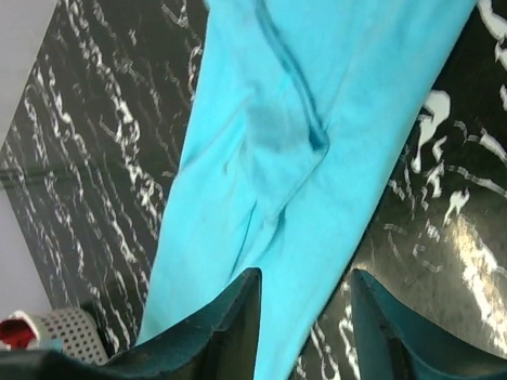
Would the gripper still be short of the turquoise cloth at pixel (x=328, y=50) after advancing 10 cm in the direction it points? Yes or no?
yes
Right or left: which way to slide the gripper toward the turquoise cloth at pixel (x=328, y=50)?
right
